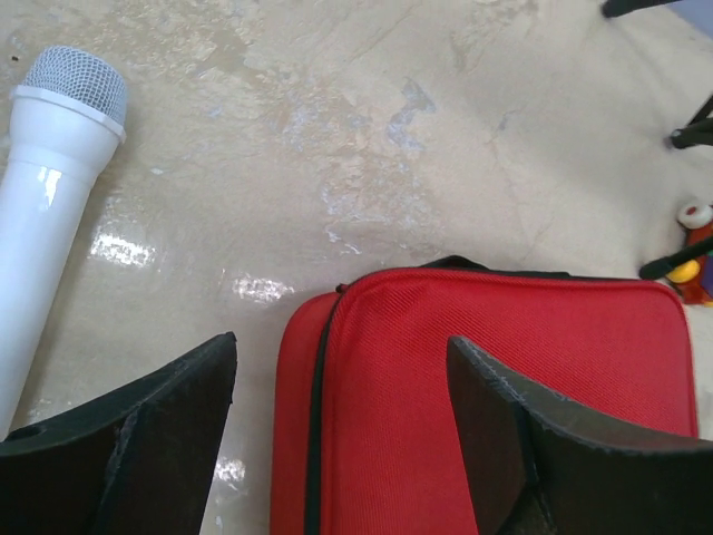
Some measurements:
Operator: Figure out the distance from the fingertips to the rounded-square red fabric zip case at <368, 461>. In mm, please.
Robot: 69 mm
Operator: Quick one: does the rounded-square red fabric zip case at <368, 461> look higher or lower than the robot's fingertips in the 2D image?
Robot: lower
